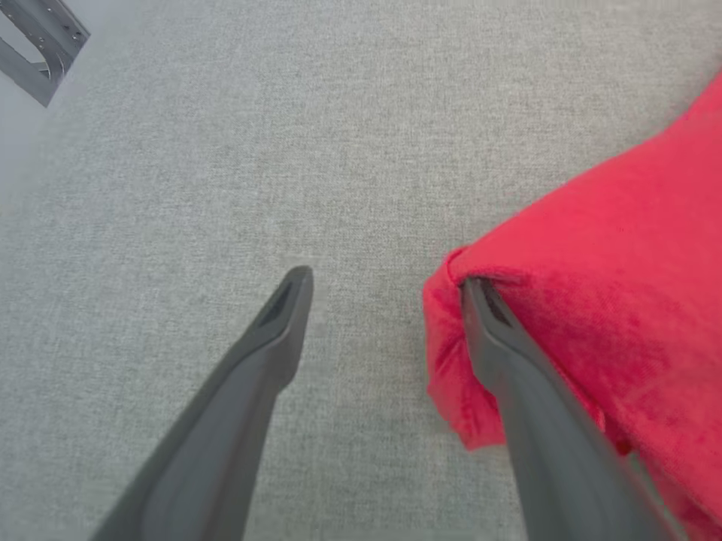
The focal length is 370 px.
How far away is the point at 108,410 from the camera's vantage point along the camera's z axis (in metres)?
0.150

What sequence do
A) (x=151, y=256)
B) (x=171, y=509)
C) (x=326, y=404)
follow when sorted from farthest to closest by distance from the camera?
(x=151, y=256) > (x=326, y=404) > (x=171, y=509)

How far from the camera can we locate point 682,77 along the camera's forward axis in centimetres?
16.1

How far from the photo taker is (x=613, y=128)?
0.513 feet

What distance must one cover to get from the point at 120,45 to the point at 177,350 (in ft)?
0.704

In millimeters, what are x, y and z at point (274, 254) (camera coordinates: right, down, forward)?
(-37, -7, 160)

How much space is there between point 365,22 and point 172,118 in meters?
0.120

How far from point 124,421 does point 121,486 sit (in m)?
0.023

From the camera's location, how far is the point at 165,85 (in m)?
0.210

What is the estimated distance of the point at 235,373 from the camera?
0.242ft

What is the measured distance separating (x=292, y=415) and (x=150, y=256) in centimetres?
9.8

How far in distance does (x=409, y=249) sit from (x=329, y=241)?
0.035 m

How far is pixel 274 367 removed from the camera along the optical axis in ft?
0.264

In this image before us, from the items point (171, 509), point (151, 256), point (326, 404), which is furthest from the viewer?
point (151, 256)

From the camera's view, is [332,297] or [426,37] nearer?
[332,297]

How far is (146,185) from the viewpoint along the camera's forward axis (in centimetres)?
18.5

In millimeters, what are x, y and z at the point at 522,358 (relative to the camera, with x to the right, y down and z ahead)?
(33, 18, 74)

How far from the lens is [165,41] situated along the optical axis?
0.226 meters

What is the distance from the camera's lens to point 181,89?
20.6 centimetres

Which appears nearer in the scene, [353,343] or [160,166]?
[353,343]

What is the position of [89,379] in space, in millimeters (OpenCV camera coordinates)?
(-113, 46, 155)

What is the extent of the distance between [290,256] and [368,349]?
0.170 ft

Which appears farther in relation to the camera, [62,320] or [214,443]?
[62,320]
